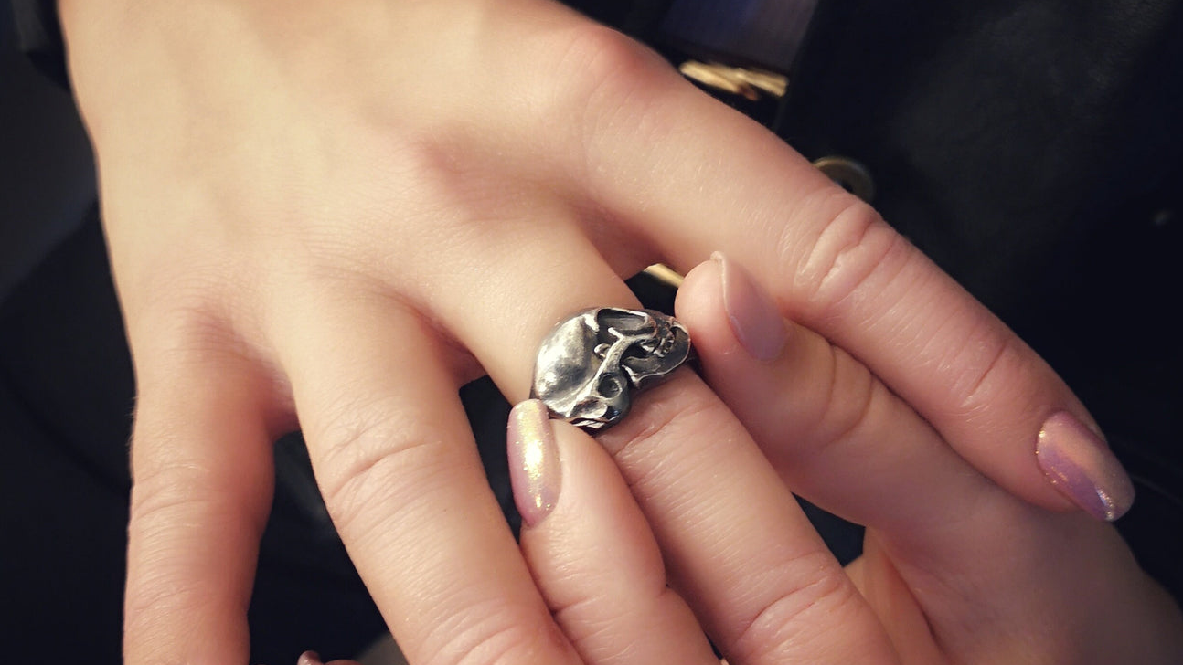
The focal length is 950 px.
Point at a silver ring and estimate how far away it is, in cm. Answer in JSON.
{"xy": [605, 364], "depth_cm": 12.5}
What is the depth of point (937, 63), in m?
0.169
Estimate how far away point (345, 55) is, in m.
0.158
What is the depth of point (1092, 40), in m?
0.162
